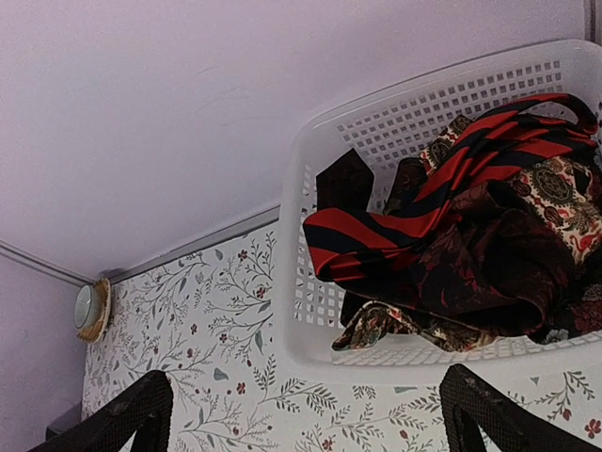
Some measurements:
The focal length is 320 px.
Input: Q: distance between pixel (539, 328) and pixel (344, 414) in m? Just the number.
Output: 0.216
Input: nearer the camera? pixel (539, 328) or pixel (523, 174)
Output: pixel (539, 328)
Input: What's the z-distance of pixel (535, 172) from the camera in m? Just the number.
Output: 0.210
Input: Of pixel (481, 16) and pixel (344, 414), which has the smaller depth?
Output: pixel (481, 16)
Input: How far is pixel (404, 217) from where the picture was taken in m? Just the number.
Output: 0.301
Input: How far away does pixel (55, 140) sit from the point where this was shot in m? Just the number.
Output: 0.334
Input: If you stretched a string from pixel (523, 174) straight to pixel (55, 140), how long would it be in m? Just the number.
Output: 0.532
